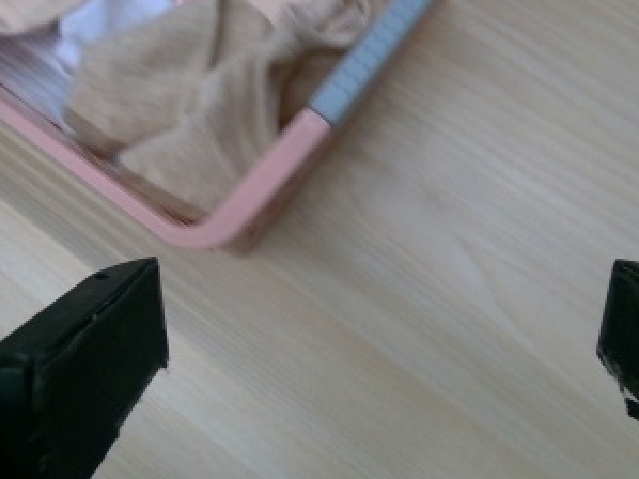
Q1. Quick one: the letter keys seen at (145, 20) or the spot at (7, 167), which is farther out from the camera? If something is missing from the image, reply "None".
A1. None

